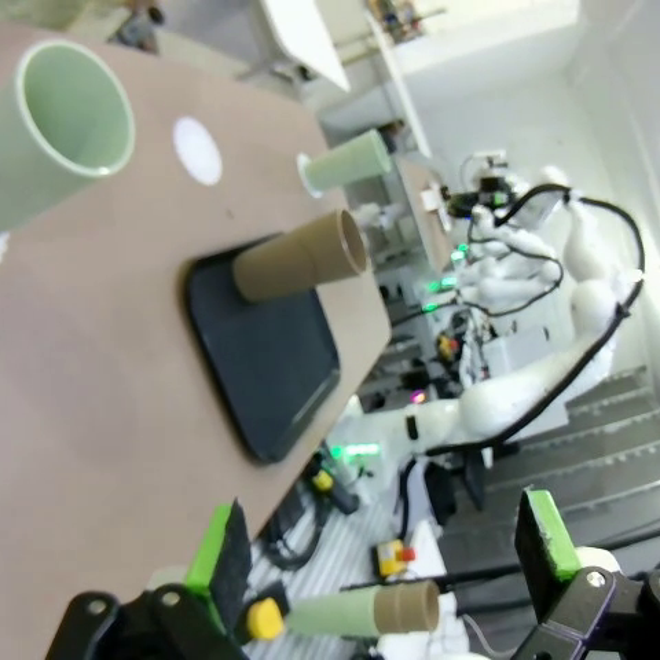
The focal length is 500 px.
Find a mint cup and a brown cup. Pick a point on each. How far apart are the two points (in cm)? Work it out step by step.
Mint cup: at (55, 131), depth ≈ 26.6 cm
Brown cup: at (323, 250), depth ≈ 56.9 cm
Difference across the image ≈ 16.7 cm
Depth difference = 56.9 - 26.6 = 30.3 cm
Straight-line distance = √(difference across the image² + depth difference²) = √(16.7² + 30.3²) = 34.6 cm
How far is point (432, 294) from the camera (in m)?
2.615
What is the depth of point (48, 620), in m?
0.271
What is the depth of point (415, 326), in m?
2.432
